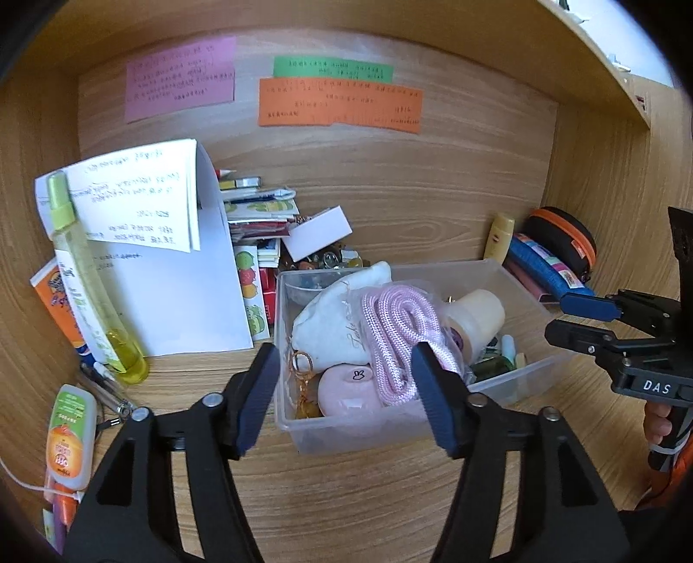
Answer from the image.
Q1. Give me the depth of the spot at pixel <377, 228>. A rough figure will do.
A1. ~369 mm

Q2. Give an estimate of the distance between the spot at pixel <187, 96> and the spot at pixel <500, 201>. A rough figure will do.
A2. ~494 mm

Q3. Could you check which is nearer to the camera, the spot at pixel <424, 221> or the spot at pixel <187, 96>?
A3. the spot at pixel <187, 96>

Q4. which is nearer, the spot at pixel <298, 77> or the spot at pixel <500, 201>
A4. the spot at pixel <298, 77>

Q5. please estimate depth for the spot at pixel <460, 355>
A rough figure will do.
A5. ~197 mm

